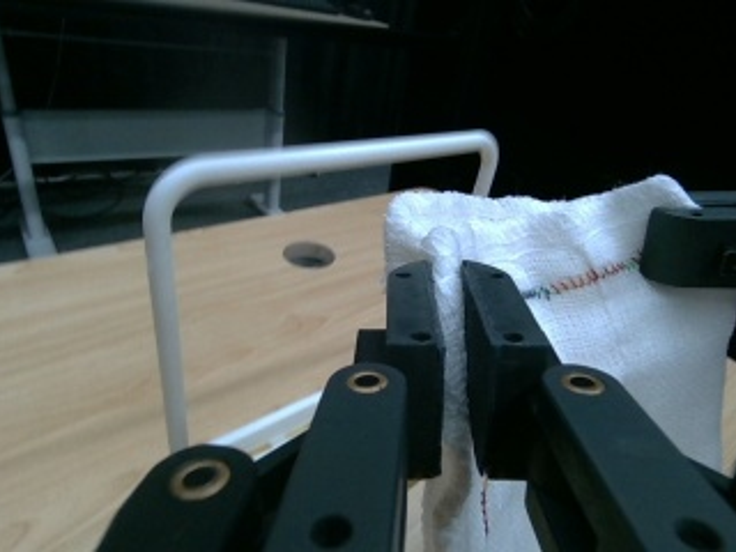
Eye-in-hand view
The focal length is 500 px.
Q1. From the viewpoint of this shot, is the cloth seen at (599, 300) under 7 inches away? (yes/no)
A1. Yes.

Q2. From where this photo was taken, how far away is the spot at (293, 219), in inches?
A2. About 21.4 inches from the camera.

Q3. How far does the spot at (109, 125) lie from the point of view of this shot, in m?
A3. Estimated at 1.509 metres.

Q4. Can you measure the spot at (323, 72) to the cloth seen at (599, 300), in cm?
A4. About 227.7 centimetres, straight-line.

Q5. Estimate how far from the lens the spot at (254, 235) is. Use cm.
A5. It's about 50.1 centimetres away.

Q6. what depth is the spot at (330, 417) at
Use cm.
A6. 6.3 centimetres, roughly.

